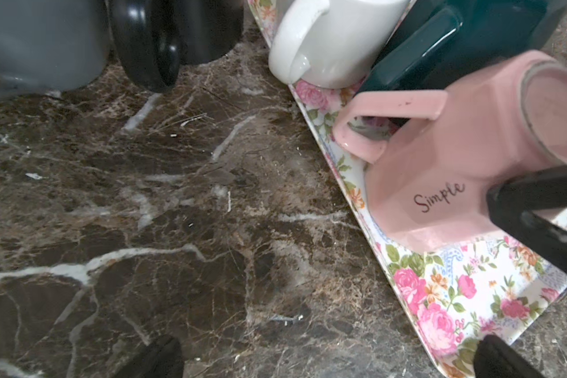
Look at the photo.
If paint floods the photo upward from the bottom, does the pink mug @ (519, 118) stay clear of it longer than the teal mug @ (492, 4)?
Answer:
no
Annotating this image, I draw a line starting at the gripper and ending at the pink mug @ (519, 118). Does it head right or left?
Answer:
right
If the camera had to dodge the pink mug @ (519, 118), which way should it dodge, left or right?
Answer:
left
